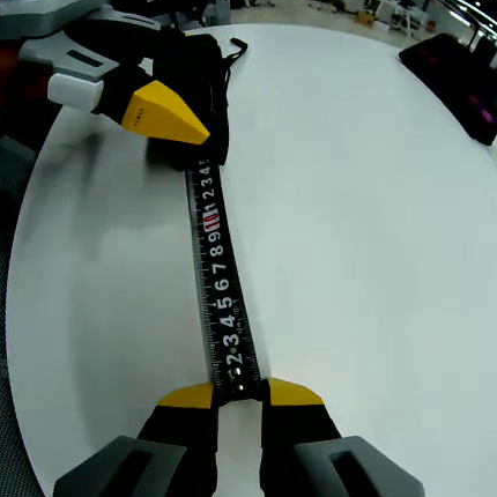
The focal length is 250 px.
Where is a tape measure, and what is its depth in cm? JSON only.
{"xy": [234, 366], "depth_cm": 11.2}
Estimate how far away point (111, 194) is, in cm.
16.8
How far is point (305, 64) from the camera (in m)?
0.223
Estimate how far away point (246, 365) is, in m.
0.112
